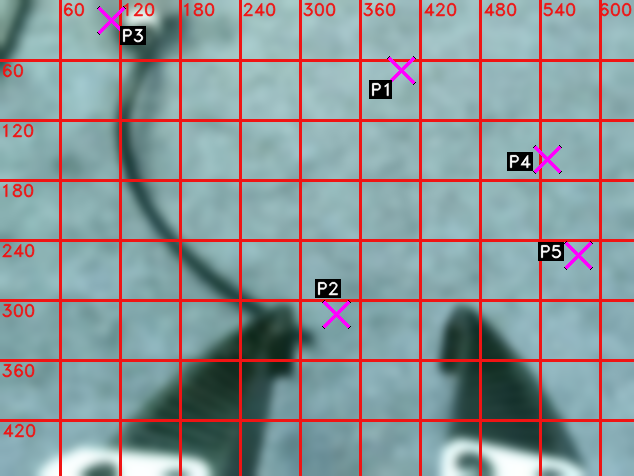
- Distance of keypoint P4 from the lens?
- 6.2in
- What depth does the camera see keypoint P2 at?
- 5.7in
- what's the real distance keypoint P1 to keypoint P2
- 3.5in
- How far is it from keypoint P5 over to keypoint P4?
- 1.4in
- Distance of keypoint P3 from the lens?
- 6.0in
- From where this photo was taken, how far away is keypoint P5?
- 6.0in
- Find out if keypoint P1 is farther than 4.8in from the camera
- yes
